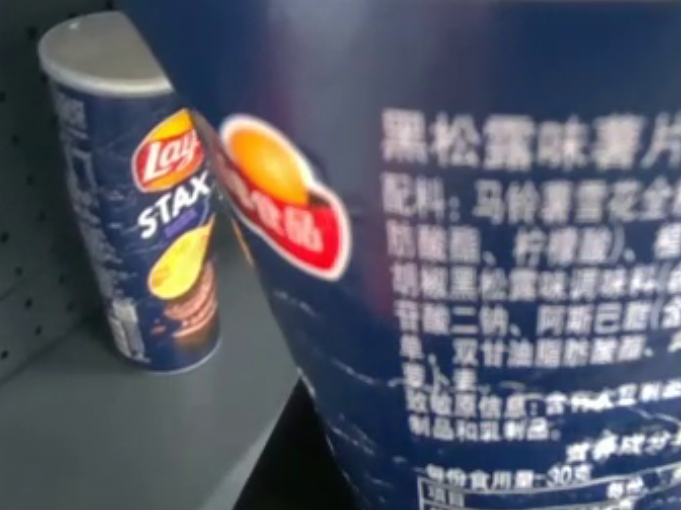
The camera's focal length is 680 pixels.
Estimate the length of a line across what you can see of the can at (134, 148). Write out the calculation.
True size ≈ 21.0 cm
Edge pixels: (105, 13), (182, 369)
Size in the image = √((182 - 105)² + (369 - 13)²) = 364 px
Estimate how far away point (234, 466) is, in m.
0.393
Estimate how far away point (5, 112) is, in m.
0.340
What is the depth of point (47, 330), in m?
0.420
